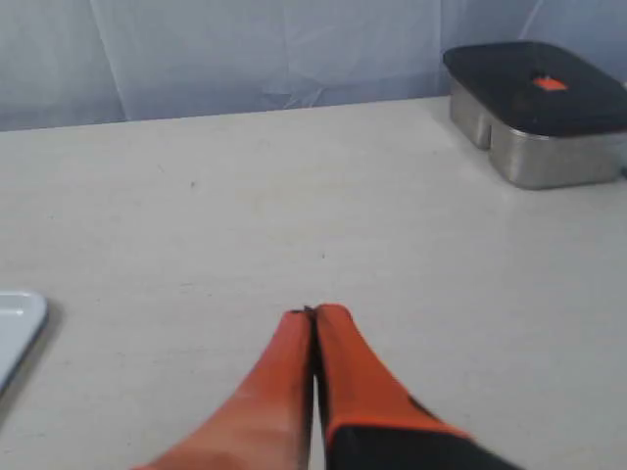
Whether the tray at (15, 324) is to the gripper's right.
no
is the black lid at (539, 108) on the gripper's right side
yes
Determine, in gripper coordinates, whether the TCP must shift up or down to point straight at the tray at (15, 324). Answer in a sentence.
In the gripper's frame, the vertical direction toward the tray at (15, 324) is down.
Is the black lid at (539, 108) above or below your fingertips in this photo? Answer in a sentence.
In the photo, the black lid at (539, 108) is above the fingertips.
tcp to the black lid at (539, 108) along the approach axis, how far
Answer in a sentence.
The along-axis distance from the fingertips to the black lid at (539, 108) works out to 14.7 inches.
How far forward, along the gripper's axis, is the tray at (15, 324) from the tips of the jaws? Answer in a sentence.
Ignoring sideways offset, the tray at (15, 324) is ahead of the fingertips along the approach axis by 8.4 inches.
